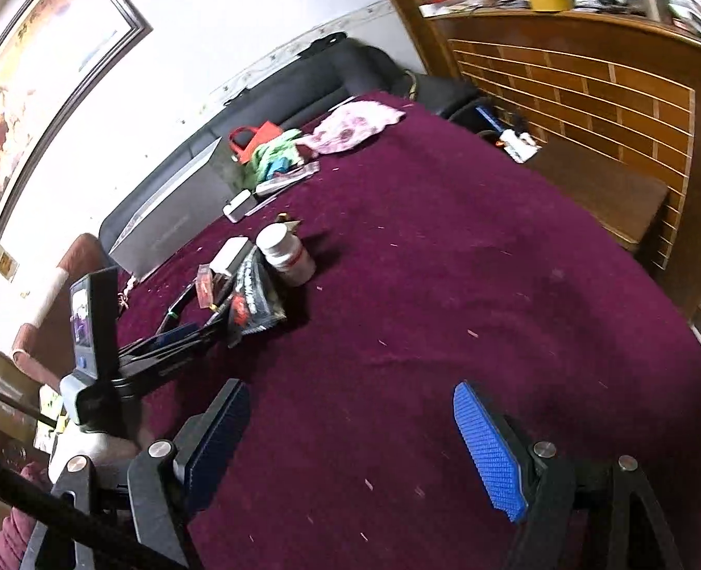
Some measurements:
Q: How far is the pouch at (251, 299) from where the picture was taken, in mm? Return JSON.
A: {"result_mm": 283}
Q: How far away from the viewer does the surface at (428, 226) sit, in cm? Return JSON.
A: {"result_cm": 27.3}
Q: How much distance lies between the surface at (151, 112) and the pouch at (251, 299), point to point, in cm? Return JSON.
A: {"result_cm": 173.7}
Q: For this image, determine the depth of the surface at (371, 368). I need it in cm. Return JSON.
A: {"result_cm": 21.1}
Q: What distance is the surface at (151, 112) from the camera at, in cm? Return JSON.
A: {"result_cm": 131.8}
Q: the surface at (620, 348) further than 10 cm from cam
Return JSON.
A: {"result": true}
